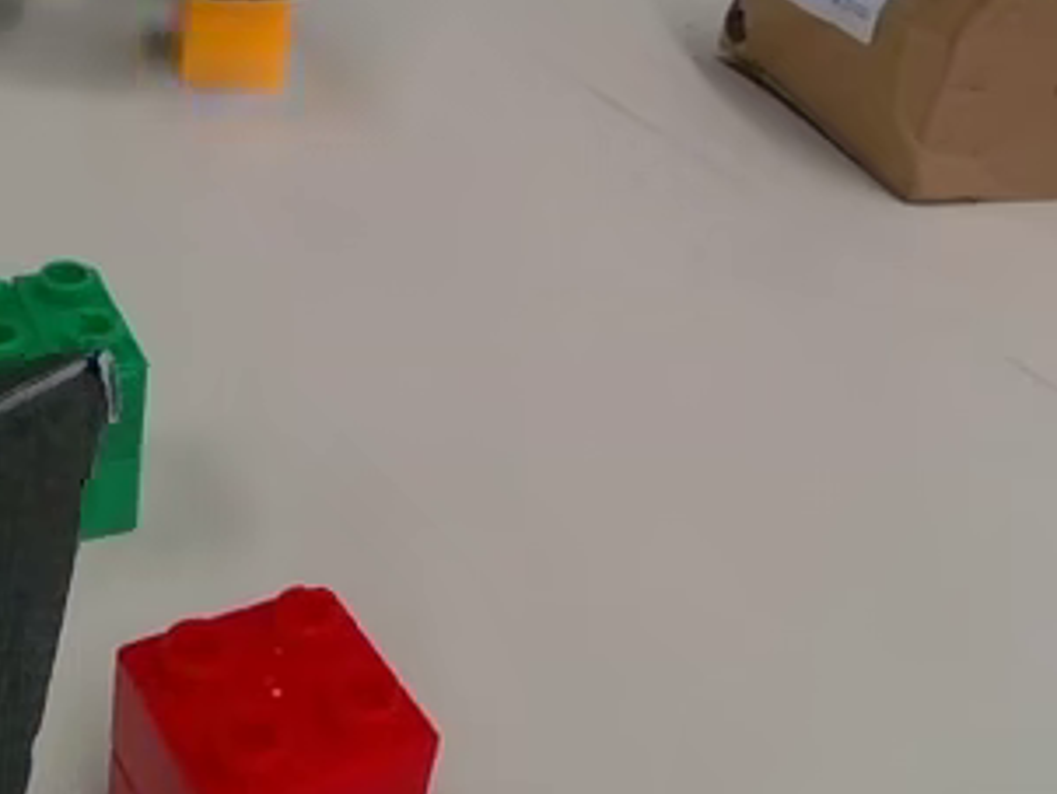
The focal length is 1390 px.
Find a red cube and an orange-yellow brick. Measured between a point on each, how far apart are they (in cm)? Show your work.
Red cube: pixel (267, 739), depth ≈ 17.0 cm
Orange-yellow brick: pixel (229, 33), depth ≈ 41.3 cm
Difference across the image ≈ 14.5 cm
Depth difference = 41.3 − 17.0 = 24.3 cm
Total distance = √(difference across the image² + depth difference²) = √(14.5² + 24.3²) = 28.3 cm
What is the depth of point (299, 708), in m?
0.17
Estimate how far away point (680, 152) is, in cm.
45.0
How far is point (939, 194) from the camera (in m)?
0.45
